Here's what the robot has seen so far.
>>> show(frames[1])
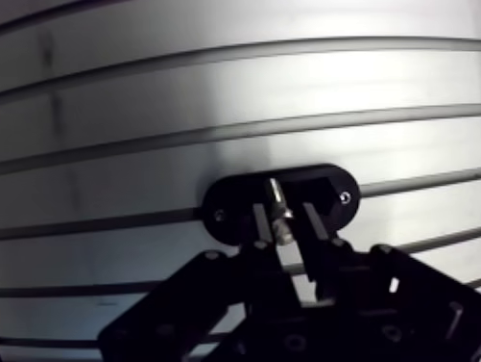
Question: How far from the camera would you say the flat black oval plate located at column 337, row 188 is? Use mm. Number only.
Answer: 233

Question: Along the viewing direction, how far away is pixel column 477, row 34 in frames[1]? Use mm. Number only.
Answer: 226

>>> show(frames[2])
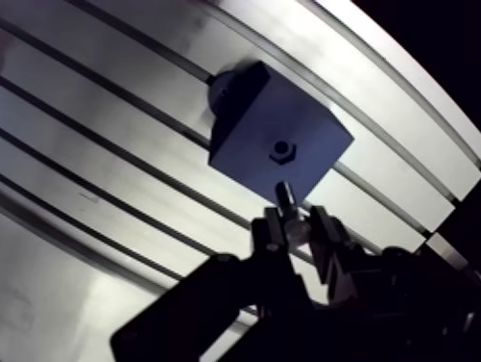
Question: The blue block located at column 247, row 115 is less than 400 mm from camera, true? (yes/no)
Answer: yes

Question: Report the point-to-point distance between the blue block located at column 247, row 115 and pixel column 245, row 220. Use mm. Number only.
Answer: 153

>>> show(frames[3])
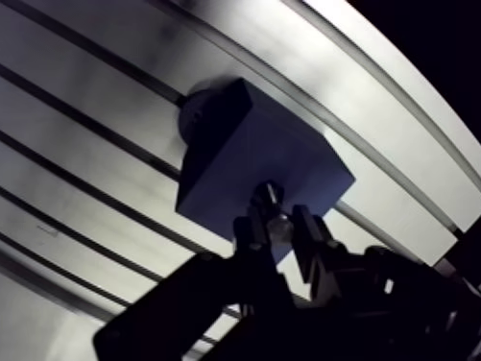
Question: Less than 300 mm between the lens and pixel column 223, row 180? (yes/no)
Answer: yes

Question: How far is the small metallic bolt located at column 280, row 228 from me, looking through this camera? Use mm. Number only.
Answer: 175

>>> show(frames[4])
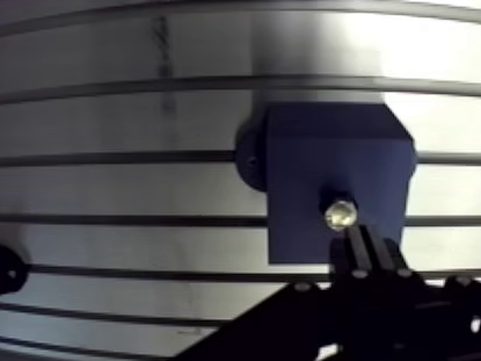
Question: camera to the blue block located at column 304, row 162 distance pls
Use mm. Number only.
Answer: 219

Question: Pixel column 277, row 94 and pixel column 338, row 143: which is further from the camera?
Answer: pixel column 277, row 94

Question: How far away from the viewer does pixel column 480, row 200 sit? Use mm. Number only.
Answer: 293

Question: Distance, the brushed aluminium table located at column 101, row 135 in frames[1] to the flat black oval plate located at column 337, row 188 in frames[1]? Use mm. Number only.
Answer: 157

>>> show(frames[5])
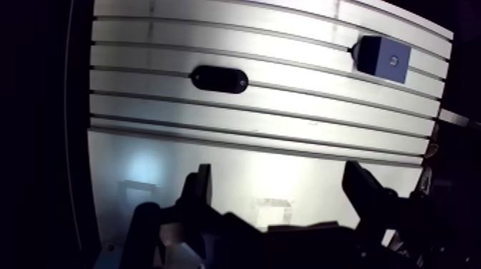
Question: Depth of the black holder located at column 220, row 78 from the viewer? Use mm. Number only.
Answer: 484

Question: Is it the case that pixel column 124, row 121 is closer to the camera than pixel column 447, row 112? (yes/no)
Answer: yes

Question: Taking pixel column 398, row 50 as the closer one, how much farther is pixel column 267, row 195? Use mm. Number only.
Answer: 160

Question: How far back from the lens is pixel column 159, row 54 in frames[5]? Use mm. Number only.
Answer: 484

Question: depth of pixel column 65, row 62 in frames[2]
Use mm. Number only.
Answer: 285

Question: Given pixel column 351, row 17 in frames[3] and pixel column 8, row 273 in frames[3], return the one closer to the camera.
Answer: pixel column 351, row 17 in frames[3]

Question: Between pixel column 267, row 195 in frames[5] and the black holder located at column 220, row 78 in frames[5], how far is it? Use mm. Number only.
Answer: 266

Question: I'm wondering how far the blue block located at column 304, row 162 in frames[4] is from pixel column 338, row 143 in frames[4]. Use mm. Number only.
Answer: 20

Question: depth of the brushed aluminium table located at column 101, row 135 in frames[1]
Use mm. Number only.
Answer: 227

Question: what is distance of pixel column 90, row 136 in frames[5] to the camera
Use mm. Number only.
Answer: 520

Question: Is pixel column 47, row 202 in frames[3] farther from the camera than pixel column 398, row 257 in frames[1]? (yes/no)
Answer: yes

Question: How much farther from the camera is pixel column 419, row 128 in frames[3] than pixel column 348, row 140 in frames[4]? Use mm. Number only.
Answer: 56

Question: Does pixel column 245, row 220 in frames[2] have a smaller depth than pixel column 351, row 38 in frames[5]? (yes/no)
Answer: yes

